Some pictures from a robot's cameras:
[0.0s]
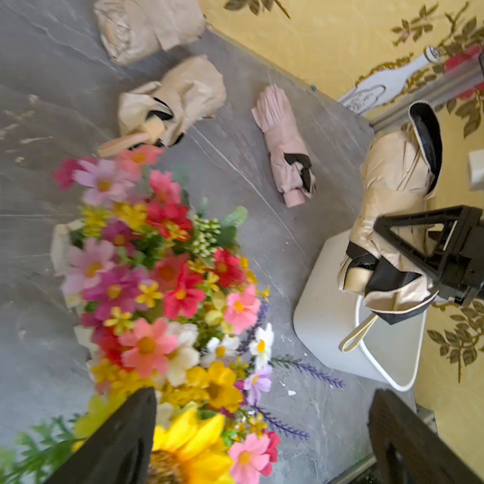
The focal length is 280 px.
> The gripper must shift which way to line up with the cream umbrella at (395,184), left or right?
right
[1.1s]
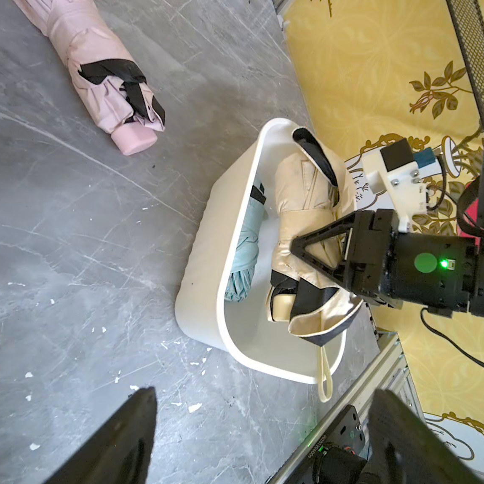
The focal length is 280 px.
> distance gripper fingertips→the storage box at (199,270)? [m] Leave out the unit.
0.214
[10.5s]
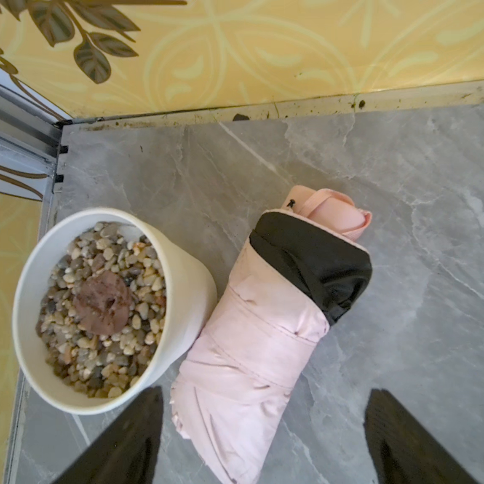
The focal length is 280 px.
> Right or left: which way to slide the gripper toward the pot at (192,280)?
left
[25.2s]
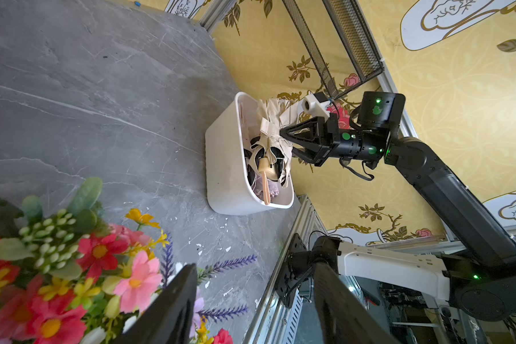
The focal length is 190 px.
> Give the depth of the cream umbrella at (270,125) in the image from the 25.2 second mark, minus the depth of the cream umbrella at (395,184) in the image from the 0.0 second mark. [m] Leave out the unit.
0.094
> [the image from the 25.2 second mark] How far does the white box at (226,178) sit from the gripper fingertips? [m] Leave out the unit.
0.284
